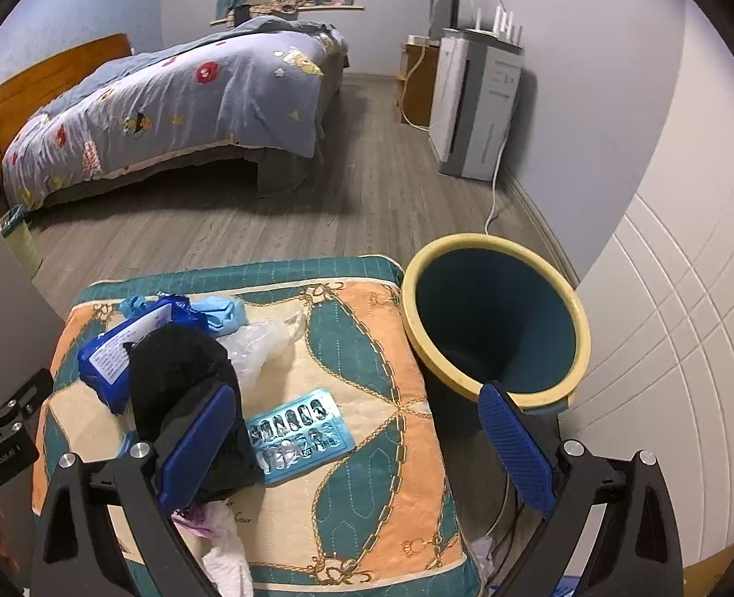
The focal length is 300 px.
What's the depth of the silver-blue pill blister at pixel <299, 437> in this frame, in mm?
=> Approximately 247 millimeters
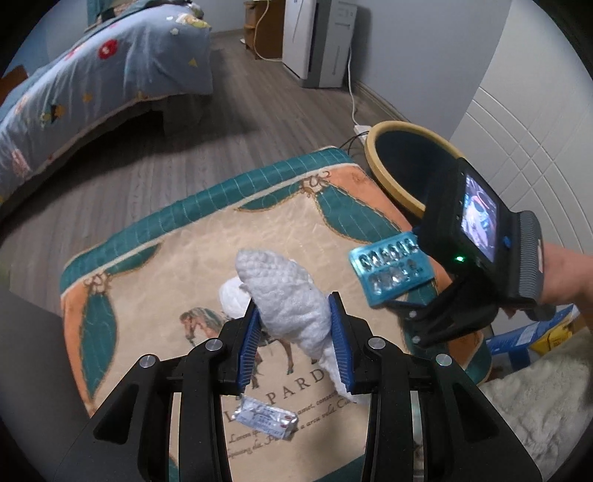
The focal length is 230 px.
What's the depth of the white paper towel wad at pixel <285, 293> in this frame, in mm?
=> Approximately 108 millimeters
